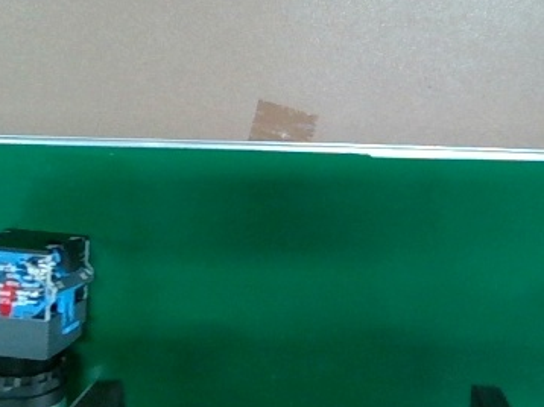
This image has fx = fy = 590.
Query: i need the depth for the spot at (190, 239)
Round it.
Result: Roughly 0.22 m.
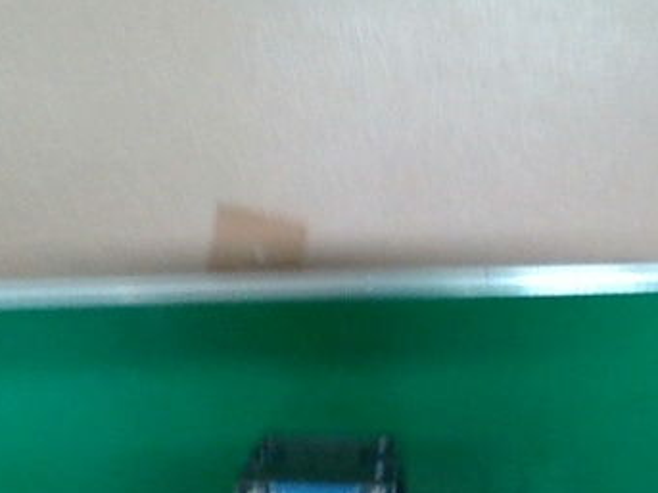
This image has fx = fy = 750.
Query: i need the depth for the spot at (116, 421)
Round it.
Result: Roughly 0.17 m.
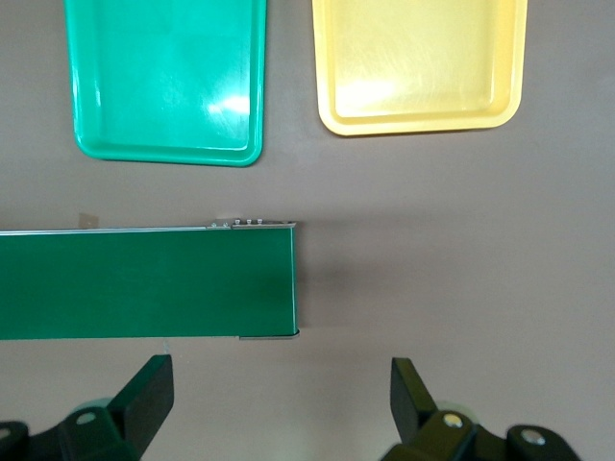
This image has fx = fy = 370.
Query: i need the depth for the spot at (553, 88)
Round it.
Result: Roughly 0.51 m.
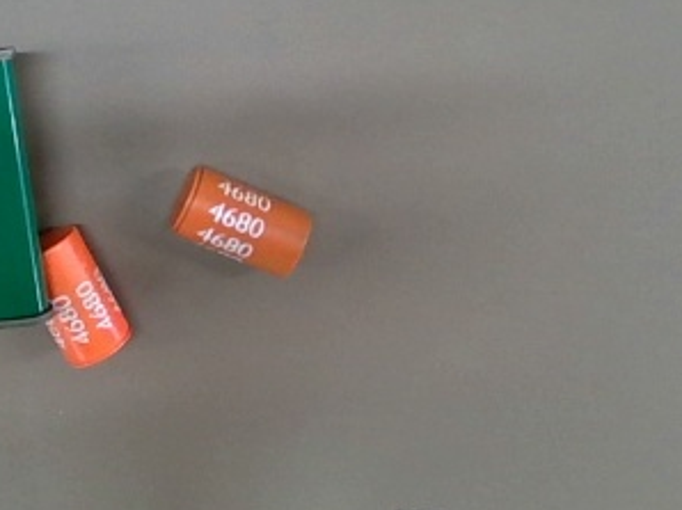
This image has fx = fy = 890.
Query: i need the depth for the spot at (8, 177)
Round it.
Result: Roughly 0.47 m.
